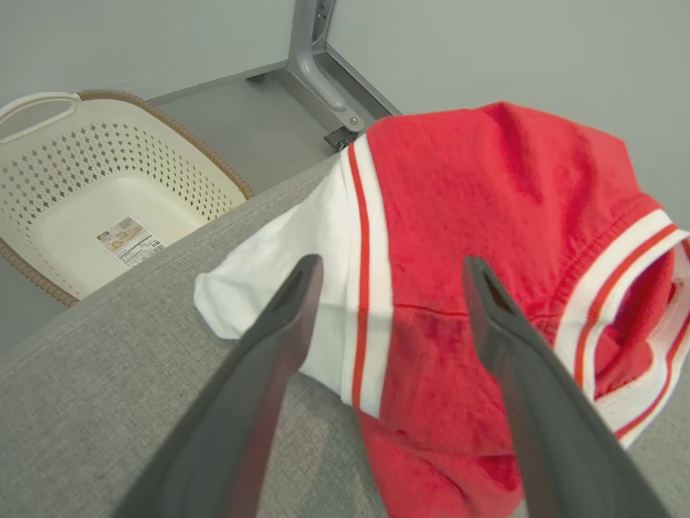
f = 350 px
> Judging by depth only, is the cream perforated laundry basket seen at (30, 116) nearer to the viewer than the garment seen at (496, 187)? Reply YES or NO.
NO
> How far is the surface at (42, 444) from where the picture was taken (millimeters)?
160
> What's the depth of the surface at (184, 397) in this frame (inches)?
6.9
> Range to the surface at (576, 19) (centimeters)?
44.9
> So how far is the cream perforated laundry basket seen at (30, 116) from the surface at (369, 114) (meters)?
0.599
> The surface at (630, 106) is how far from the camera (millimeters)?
455
